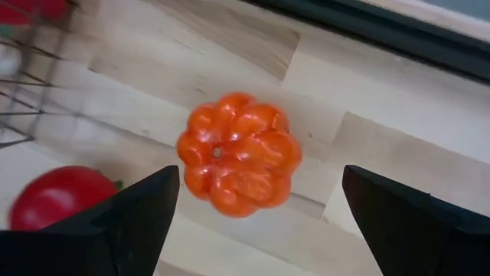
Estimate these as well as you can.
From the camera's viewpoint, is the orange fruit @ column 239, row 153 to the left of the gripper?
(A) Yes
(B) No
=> A
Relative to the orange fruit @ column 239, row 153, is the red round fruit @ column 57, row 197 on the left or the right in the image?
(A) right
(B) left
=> B
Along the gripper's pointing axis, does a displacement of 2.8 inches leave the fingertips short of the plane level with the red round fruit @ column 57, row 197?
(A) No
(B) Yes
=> A
